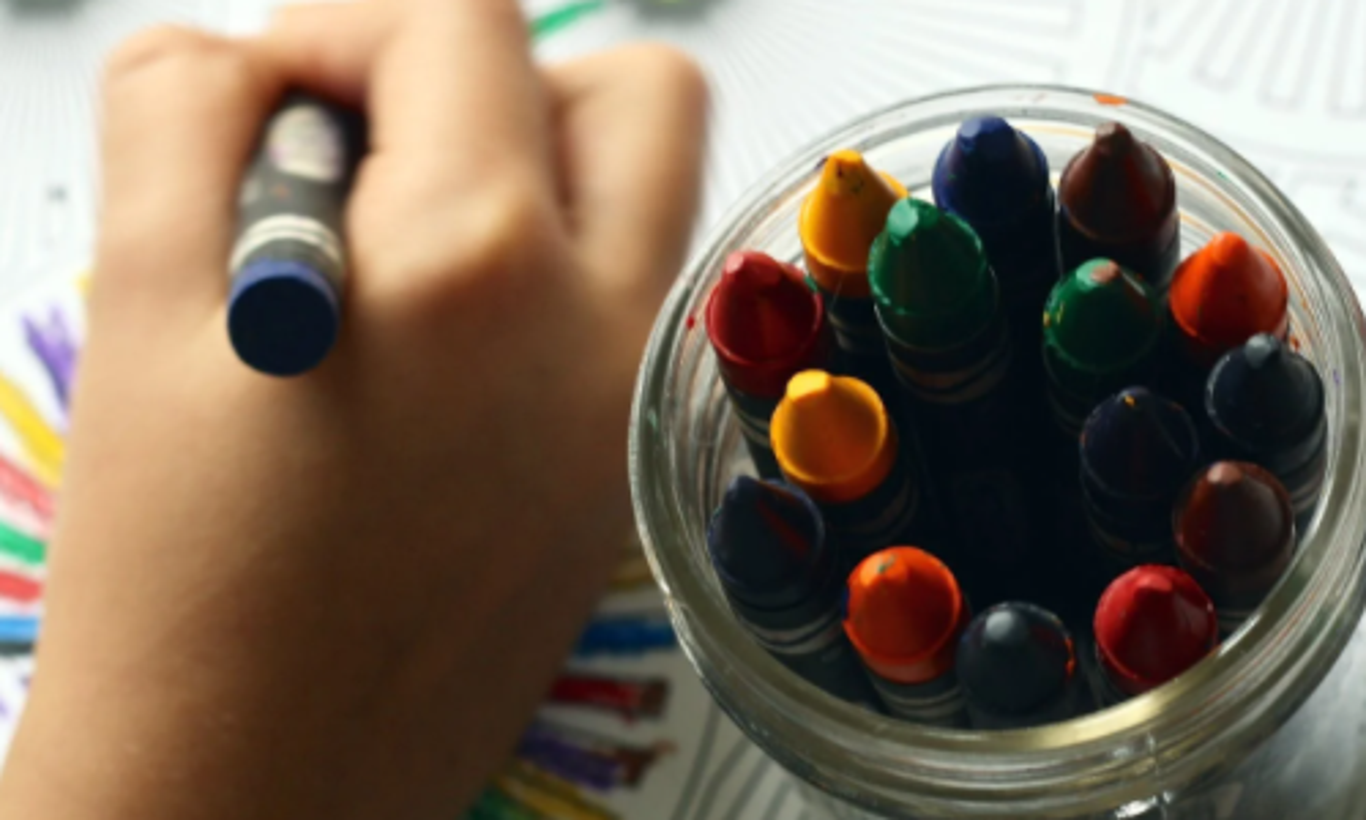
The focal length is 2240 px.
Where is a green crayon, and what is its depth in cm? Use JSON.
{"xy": [960, 384], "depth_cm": 13.6}
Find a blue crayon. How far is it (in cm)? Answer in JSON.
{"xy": [293, 239], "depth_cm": 17.1}
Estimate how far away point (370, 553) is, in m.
0.167
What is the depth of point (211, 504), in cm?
16.7
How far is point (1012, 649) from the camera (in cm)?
12.5
